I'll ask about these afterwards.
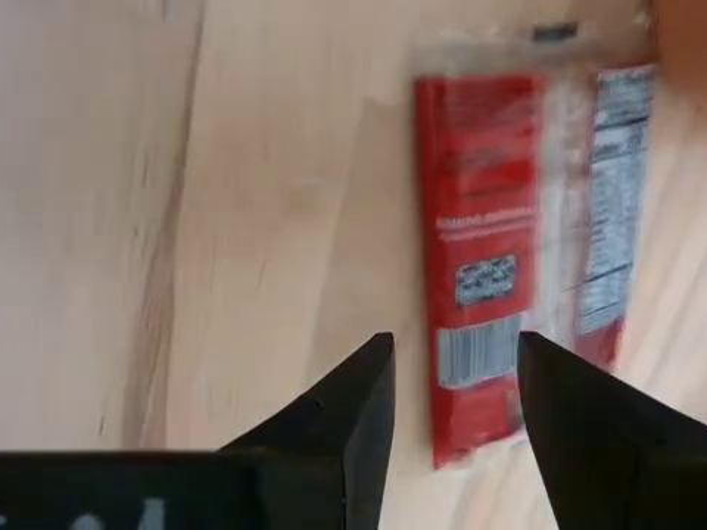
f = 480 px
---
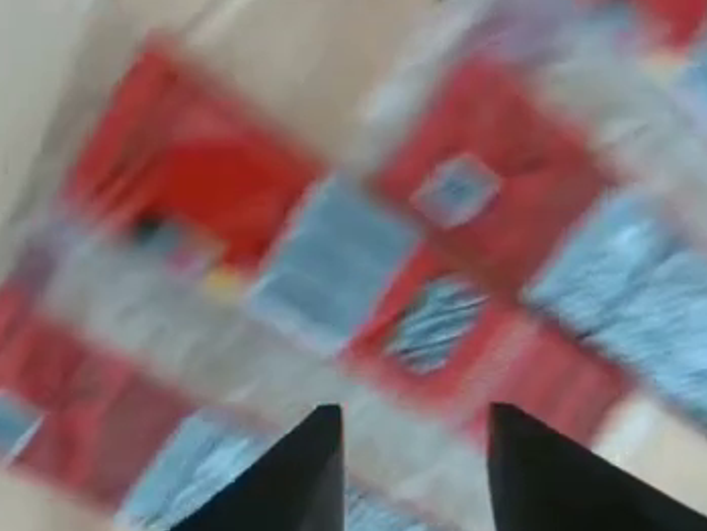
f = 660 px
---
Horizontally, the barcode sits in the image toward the left.
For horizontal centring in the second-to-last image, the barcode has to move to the left.
